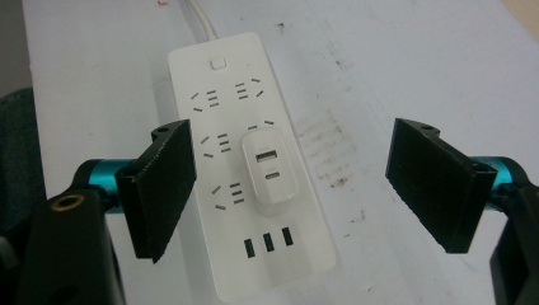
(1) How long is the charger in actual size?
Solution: 59 mm
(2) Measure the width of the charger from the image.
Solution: 32 mm
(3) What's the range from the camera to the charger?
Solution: 210 mm
